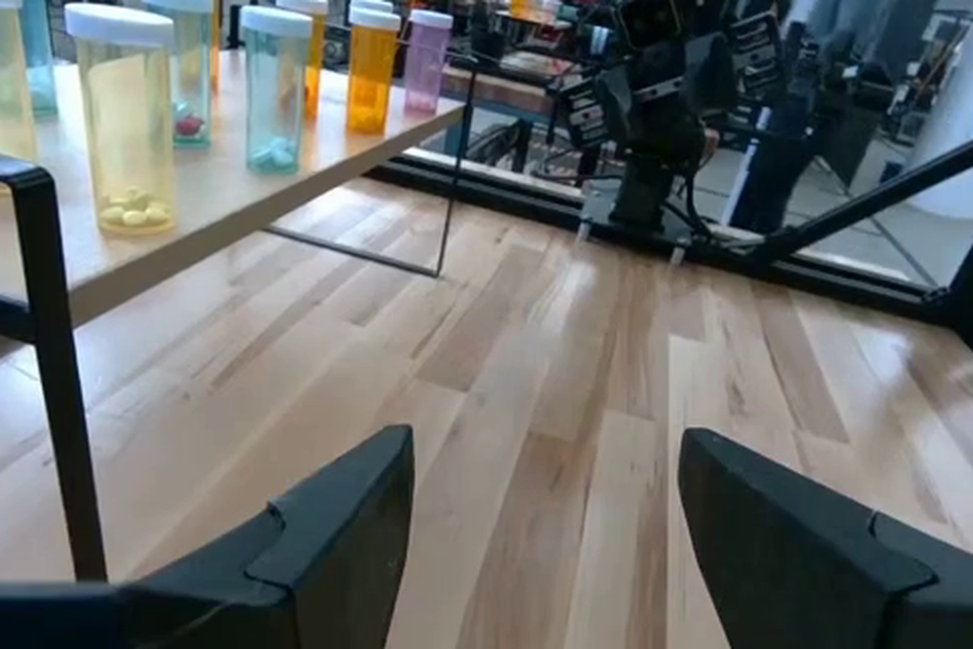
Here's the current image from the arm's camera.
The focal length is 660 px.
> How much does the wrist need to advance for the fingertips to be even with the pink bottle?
I'd say 0.395 metres.
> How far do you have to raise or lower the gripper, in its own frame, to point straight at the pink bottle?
Roughly 0.110 metres up.
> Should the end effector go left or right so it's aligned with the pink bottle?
Left.
